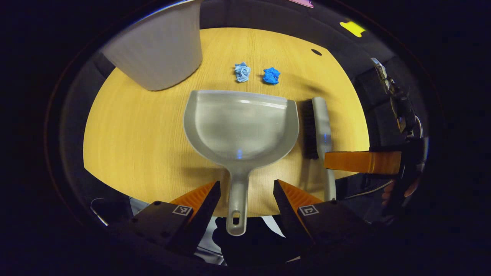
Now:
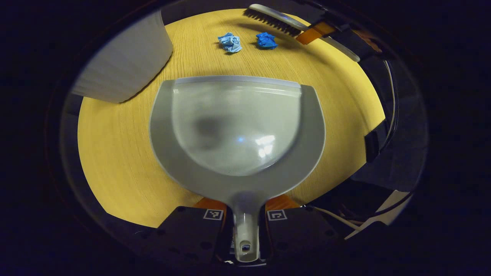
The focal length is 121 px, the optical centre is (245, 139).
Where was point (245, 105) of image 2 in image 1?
[228, 123]
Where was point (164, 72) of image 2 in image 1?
[187, 80]
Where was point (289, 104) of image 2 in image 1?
[259, 130]
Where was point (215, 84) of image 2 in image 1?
[215, 103]
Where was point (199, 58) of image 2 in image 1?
[215, 79]
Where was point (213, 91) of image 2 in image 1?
[212, 107]
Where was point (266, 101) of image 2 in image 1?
[242, 124]
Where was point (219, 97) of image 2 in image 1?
[214, 113]
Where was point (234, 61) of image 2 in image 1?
[238, 89]
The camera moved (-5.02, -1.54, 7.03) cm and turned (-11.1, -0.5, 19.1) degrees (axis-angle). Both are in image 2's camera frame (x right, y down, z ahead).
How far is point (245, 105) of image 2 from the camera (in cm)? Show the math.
Match in image 1: (228, 123)
Lens distortion: too large to triangulate
Depth: about 16.0 cm
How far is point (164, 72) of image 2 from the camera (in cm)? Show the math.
Match in image 1: (187, 80)
Lens distortion: too large to triangulate
Depth: about 16.3 cm
